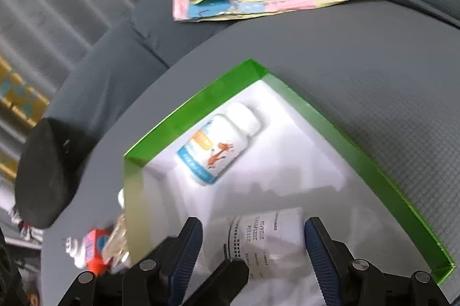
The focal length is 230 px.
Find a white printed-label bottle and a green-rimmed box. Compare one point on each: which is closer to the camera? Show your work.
White printed-label bottle: pixel (223, 137), depth ~ 22.2 cm
Green-rimmed box: pixel (385, 232), depth ~ 15.2 cm
Compare the depths: 15.2 < 22.2
Answer: green-rimmed box
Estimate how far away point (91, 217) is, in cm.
36.1
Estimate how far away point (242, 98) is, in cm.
25.7
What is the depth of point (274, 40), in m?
0.380
